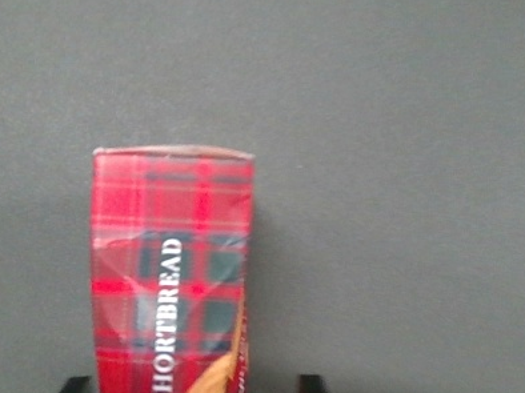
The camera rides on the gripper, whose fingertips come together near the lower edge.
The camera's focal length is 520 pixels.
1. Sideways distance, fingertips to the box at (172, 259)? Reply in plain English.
With respect to the gripper tips, the lateral displacement of the box is 1 millimeter to the left.
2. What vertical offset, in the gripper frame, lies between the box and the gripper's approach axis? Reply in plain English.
Aligning the fingers with the box, as seen in the wrist camera, takes a vertical move of 51 millimeters up.
